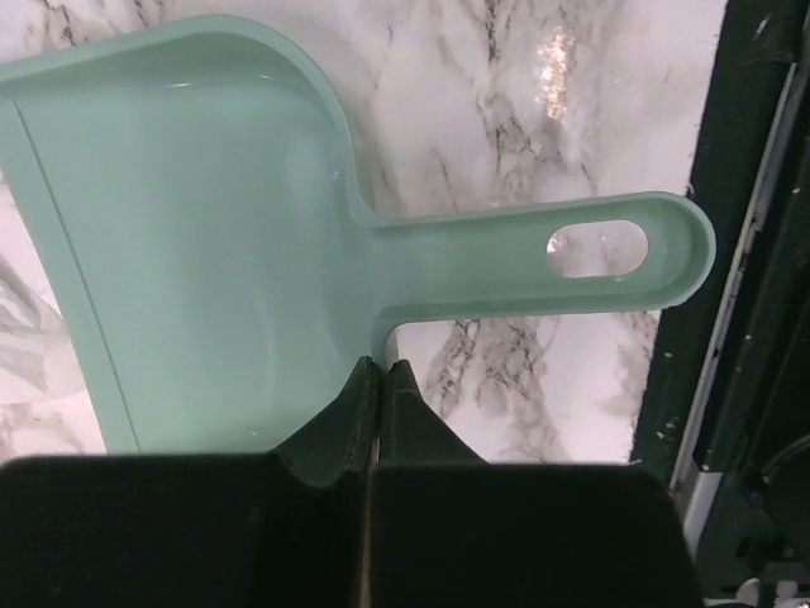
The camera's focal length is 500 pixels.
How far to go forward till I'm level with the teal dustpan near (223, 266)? 4.5cm.
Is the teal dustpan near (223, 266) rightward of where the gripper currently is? Nope.
